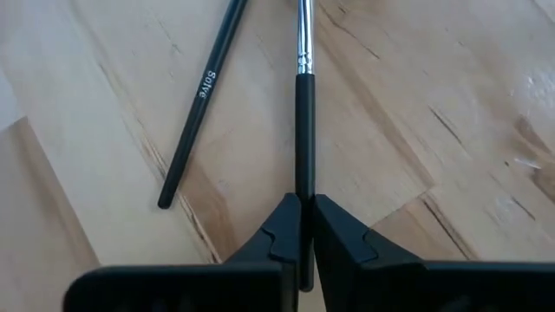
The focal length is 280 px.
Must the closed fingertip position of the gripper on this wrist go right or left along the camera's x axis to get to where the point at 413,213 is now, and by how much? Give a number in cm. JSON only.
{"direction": "right", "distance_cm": 3.5}

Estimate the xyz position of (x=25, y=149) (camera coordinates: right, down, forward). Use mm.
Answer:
(-88, -2, 95)

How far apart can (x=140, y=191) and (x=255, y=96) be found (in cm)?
5.0

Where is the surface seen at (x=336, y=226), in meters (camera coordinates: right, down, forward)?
(0.015, 0.019, 0.078)

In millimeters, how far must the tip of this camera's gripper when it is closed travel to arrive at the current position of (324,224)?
26

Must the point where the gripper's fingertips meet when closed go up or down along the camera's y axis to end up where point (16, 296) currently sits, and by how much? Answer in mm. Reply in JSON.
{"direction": "down", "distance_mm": 26}

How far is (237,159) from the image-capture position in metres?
0.094

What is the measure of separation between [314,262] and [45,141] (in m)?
0.100

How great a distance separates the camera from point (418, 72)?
103 millimetres

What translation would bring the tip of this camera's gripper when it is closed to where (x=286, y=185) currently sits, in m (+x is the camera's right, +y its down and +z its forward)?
(-0.009, -0.009, -0.017)

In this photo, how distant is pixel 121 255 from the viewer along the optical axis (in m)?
0.091

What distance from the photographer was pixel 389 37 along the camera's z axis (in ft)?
0.342

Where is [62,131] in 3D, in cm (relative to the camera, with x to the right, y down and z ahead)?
(-7.6, -0.9, 9.6)

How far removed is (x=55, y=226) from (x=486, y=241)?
146mm

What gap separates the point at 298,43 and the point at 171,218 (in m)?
0.073

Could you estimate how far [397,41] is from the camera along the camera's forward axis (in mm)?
104

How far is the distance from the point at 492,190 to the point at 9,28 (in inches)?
7.13

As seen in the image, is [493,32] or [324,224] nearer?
[324,224]

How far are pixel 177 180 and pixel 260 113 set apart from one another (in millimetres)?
35

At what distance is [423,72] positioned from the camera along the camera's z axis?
0.339 feet

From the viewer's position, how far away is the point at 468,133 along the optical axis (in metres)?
0.101

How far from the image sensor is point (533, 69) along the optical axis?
4.13 inches

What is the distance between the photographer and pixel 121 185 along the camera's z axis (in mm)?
94
